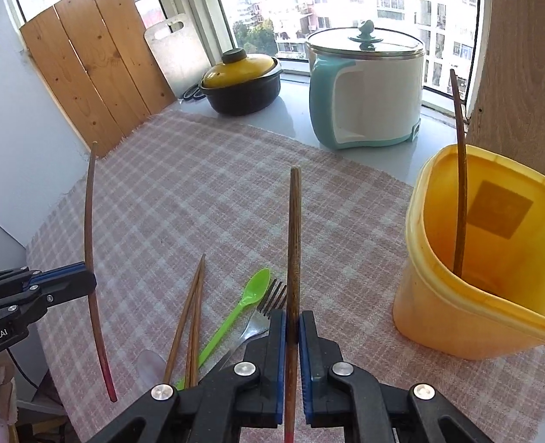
Given the spot at pixel (138, 84) and the spot at pixel (314, 232), return the one farther from the camera. Answer in a sentence. -> That's the spot at pixel (138, 84).
For this photo, is the spot at pixel (298, 82) or the spot at pixel (207, 217) closer to the camera? Answer in a sentence. -> That's the spot at pixel (207, 217).
Identify whichever of the spot at pixel (202, 168) and the spot at pixel (385, 209) lies farther from the camera. Tell me briefly. -> the spot at pixel (202, 168)
